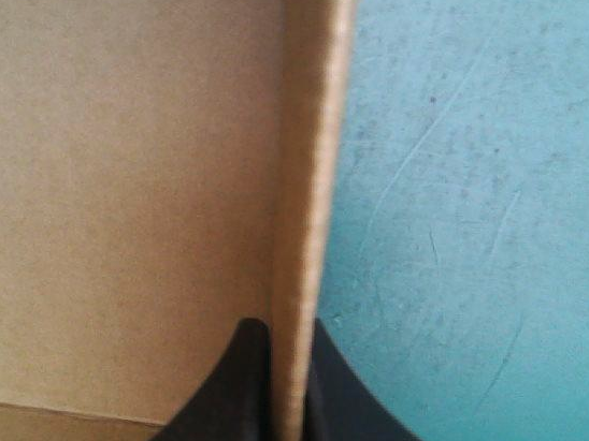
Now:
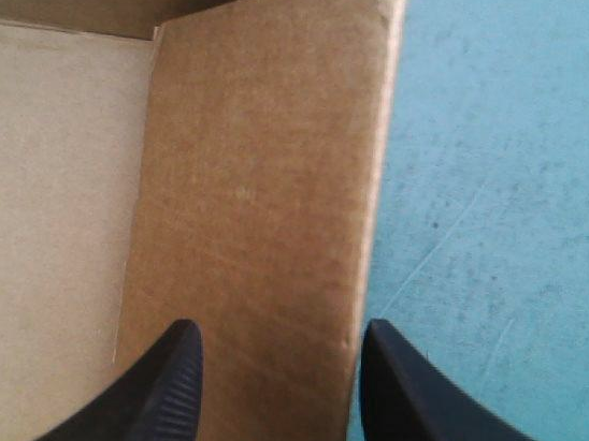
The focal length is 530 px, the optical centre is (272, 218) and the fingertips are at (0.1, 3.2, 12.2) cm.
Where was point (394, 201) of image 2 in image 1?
[388, 77]
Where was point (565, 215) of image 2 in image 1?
[569, 78]
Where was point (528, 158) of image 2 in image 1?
[526, 20]
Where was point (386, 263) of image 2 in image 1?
[383, 144]
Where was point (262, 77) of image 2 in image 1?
out of view
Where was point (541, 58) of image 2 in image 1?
out of view
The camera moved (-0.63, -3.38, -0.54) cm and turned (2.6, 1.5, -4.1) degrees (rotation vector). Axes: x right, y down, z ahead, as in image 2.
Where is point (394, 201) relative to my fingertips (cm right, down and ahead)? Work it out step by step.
Same point in image 1: (388, 77)
Lens distortion: small
With the camera's turn undone = (388, 77) rotated by (-2.6, -1.5, 4.1) degrees = (381, 111)
Shift in y = 111 - 201 = -90 px
Pixels from centre = 111 - 218 = -107 px
Depth = (focal length × move down - pixels from centre × move ahead) / shift = (530 × (-3.38) - (-107) × (-0.54)) / (-90) = (-1791.4 - 57.78) / (-90) = -1849.18 / (-90) = 20.5 cm
Right of the camera = (x - centre x) × depth / focal length = (394 - 272) × 20.5 / 530 = 4.7 cm
Down from the camera = (y - centre y) × depth / focal length = (201 - 218) × 20.5 / 530 = -0.7 cm
Offset = (right, down, depth) - fingertips = (4.7, -0.7, 20.5) - (0.1, 3.2, 12.2) = (4.6, -3.9, 8.3) cm
Would closing now pinch that exact spot? no
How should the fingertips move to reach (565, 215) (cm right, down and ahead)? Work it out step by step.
Same point in image 1: (569, 78)
Lens distortion: small
With the camera's turn undone = (569, 78) rotated by (-2.6, -1.5, 4.1) degrees = (556, 126)
Shift in y = 126 - 215 = -89 px
Pixels from centre = 126 - 218 = -92 px
Depth = (focal length × move down - pixels from centre × move ahead) / shift = (530 × (-3.38) - (-92) × (-0.54)) / (-89) = (-1791.4 - 49.68) / (-89) = -1841.08 / (-89) = 20.7 cm
Right of the camera = (x - centre x) × depth / focal length = (565 - 272) × 20.7 / 530 = 11.4 cm
Down from the camera = (y - centre y) × depth / focal length = (215 - 218) × 20.7 / 530 = -0.1 cm
Offset = (right, down, depth) - fingertips = (11.4, -0.1, 20.7) - (0.1, 3.2, 12.2) = (11.3, -3.3, 8.5) cm
Would closing now pinch that exact spot? no
